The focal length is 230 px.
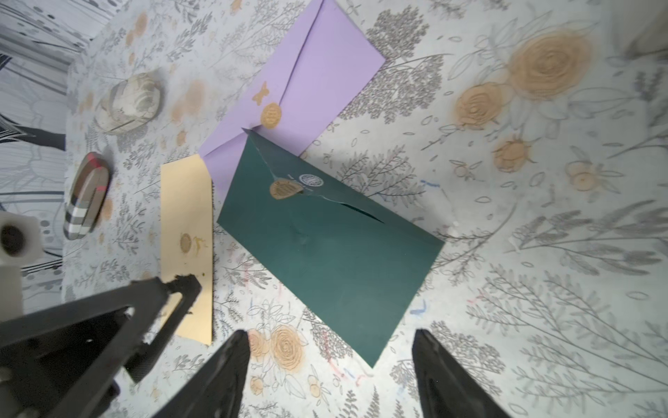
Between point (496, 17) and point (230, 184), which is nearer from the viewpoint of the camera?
point (496, 17)

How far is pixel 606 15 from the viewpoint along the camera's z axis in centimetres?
13.5

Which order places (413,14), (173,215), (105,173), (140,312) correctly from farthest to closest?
(105,173) > (173,215) > (413,14) > (140,312)

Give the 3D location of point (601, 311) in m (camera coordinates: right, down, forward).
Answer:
(0.152, 0.054, 0.131)

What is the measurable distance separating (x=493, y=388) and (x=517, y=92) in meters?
0.180

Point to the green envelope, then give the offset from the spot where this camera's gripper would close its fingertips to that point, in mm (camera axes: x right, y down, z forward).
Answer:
[325,253], offset (-5, -13, 116)

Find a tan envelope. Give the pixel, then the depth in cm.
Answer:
[186, 224], 30.9 cm

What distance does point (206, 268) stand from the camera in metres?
0.286

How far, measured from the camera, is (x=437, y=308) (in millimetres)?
169

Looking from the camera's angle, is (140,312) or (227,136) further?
(227,136)

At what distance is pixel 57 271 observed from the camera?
52.8 cm

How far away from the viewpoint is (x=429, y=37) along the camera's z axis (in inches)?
7.08

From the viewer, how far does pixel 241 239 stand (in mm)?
260

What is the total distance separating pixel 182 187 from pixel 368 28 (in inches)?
11.24

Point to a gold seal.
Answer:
(285, 190)

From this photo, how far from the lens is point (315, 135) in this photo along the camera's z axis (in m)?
0.223

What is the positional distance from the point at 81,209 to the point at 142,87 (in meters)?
0.245

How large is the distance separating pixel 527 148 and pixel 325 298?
7.13 inches

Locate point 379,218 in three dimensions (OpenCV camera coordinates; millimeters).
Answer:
(39, 7, 187)

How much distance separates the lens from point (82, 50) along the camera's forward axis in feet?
1.702
